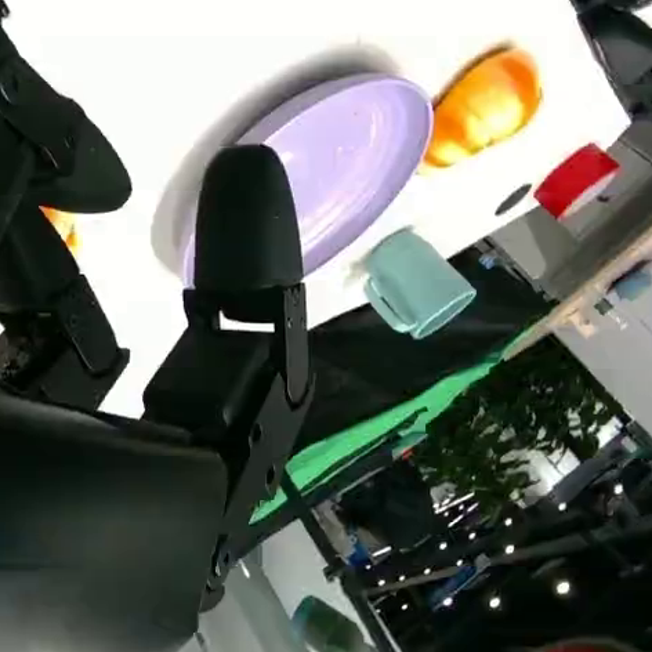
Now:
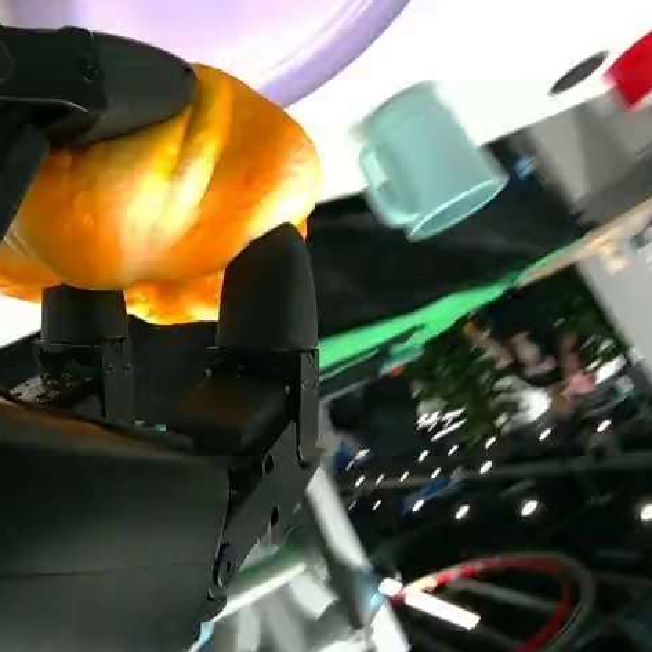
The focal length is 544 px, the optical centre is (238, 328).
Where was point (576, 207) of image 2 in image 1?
[540, 285]
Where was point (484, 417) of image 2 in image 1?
[497, 495]
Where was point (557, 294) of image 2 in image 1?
[540, 365]
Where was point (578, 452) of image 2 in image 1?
[598, 522]
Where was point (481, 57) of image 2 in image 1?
[441, 205]
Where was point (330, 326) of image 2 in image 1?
[346, 420]
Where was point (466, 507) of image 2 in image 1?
[497, 598]
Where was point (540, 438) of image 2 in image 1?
[559, 510]
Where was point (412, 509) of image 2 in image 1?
[443, 603]
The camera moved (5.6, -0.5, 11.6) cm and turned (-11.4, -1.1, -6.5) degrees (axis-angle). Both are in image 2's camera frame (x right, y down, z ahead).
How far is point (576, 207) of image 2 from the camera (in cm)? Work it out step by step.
Match in image 1: (540, 285)
Lens distortion: small
Corrected for the turn = (540, 285) rotated by (11.4, 1.1, 6.5) degrees = (573, 209)
Shift in x = 573 - 576 = -3 px, too small to triangulate
Depth by eye ≈ 104.8 cm
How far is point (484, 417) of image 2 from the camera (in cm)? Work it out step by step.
Match in image 1: (497, 495)
Lens distortion: small
Corrected for the turn = (497, 495) rotated by (11.4, 1.1, 6.5) degrees = (484, 410)
Shift in y = 410 - 417 = -7 px, too small to triangulate
Depth by eye ≈ 334.6 cm
